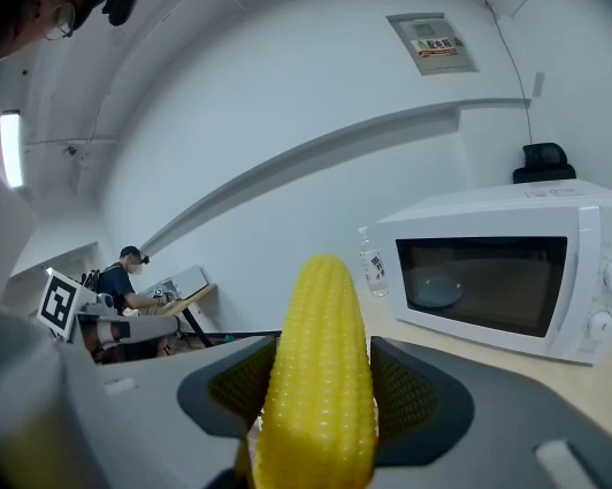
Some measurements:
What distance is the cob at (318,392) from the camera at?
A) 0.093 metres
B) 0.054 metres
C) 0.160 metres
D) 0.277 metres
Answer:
B)
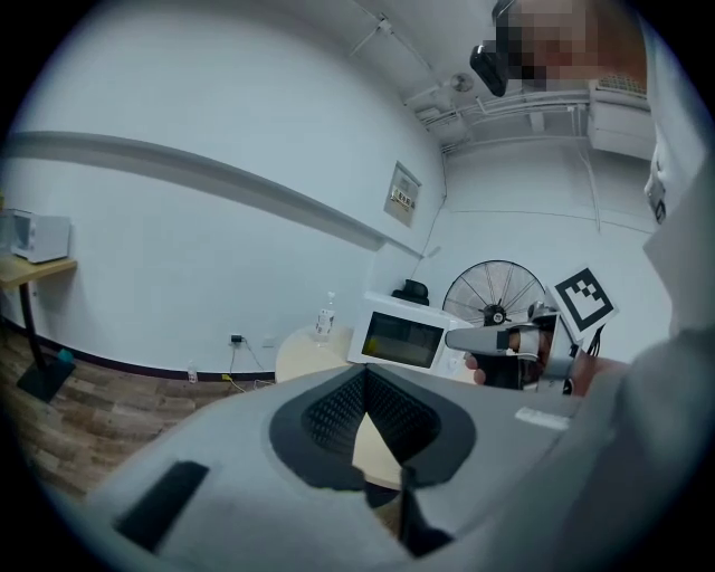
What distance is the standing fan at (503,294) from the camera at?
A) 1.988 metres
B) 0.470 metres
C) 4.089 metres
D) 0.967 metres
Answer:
D)
